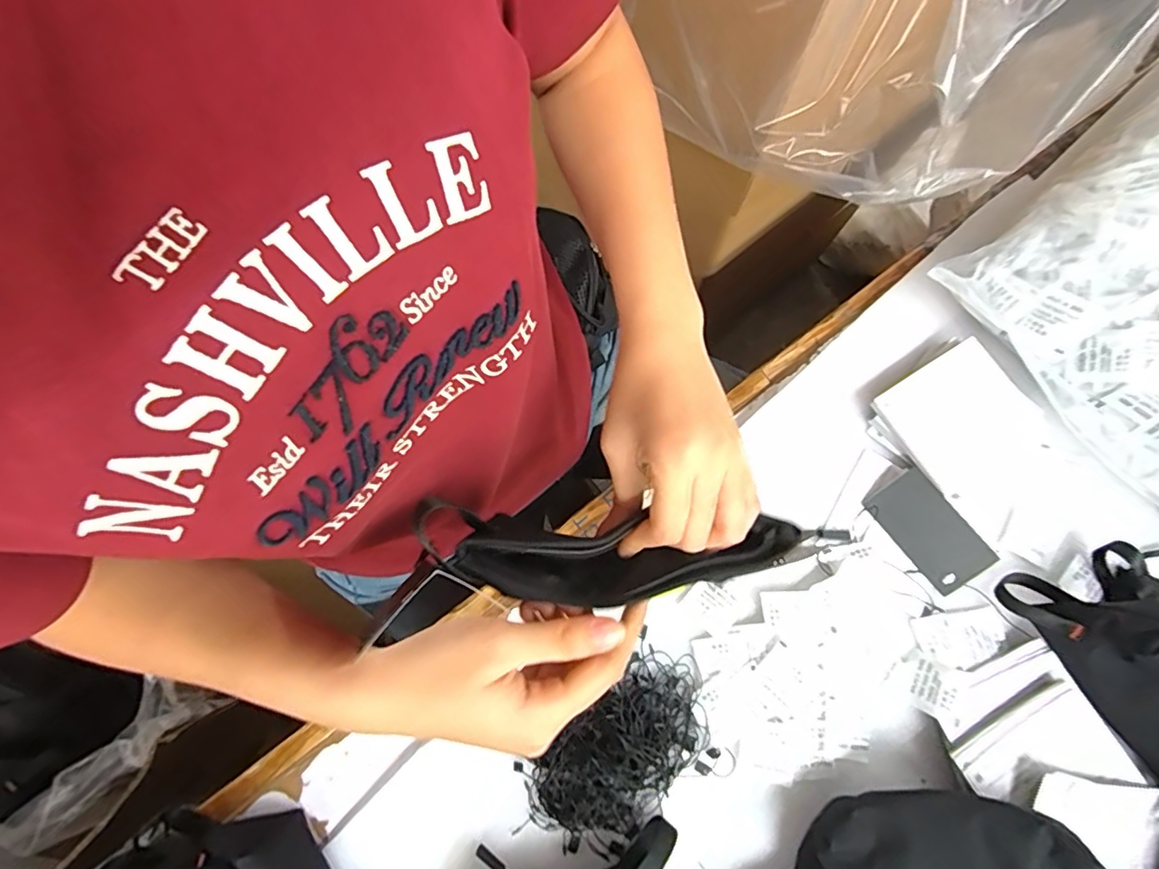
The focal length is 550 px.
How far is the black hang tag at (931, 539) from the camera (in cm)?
43.0
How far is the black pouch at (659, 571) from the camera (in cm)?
29.3
